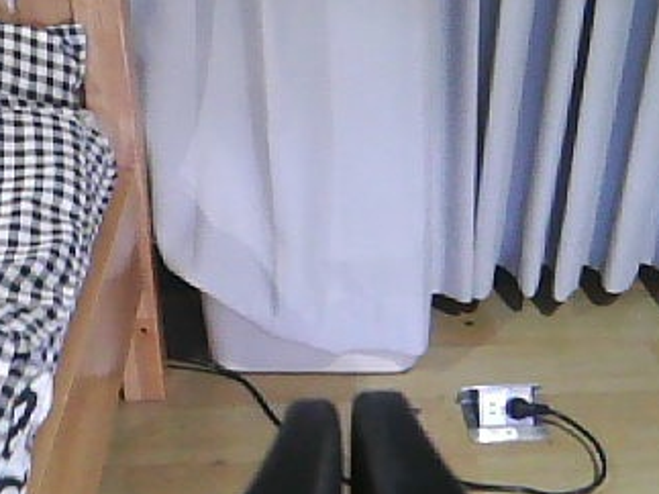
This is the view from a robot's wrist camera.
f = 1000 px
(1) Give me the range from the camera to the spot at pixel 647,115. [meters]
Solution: 1.578
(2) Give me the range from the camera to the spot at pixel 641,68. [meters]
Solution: 1.563
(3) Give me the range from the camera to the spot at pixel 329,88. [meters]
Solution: 1.391
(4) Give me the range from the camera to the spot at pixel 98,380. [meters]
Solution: 1.089
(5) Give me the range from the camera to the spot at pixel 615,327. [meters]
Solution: 1.742
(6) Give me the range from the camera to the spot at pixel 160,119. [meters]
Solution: 1.390
